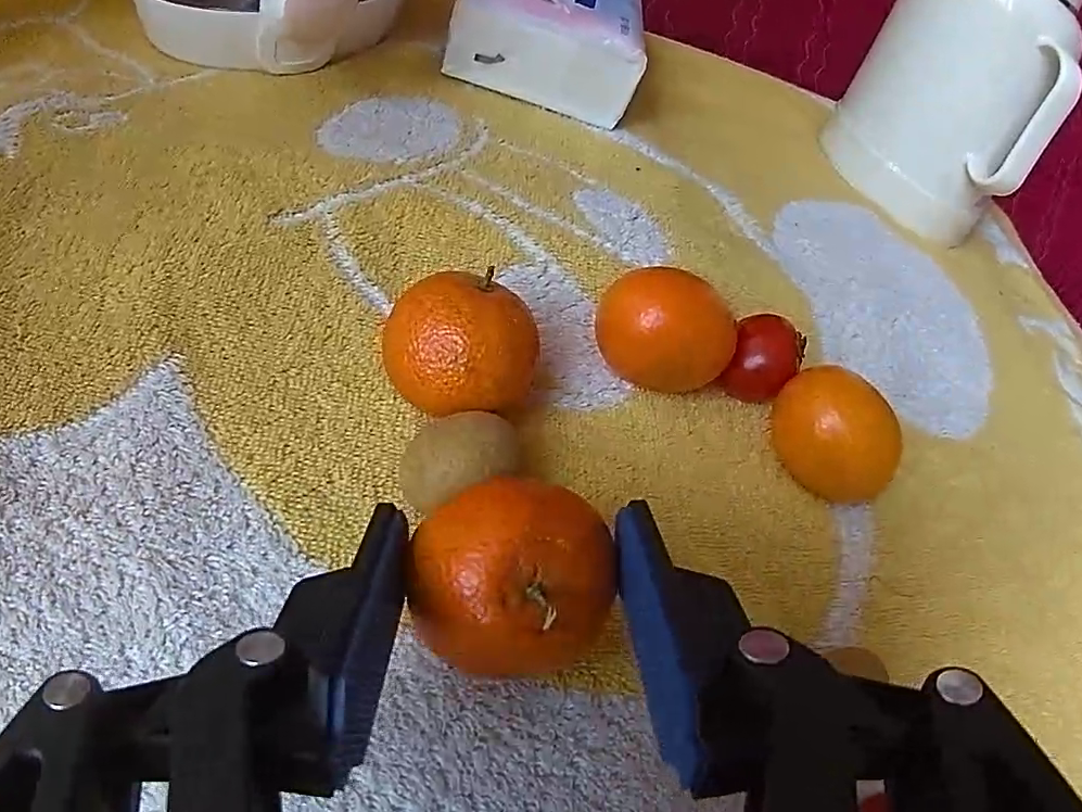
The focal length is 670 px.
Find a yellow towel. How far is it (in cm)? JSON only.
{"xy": [14, 360], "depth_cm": 14.3}
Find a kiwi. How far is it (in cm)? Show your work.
Pixel: (460, 448)
Endpoints: (399, 481), (514, 429)
Span in pixels = √((514 − 399)² + (481 − 429)²) = 126 px
Actual span ≈ 2.8 cm
Depth = focal length × actual span / span in pixels = 670 × 2.8 / 126 = 14.9 cm
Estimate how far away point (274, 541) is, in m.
0.139
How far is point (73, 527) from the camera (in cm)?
12.4
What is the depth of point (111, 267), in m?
0.171
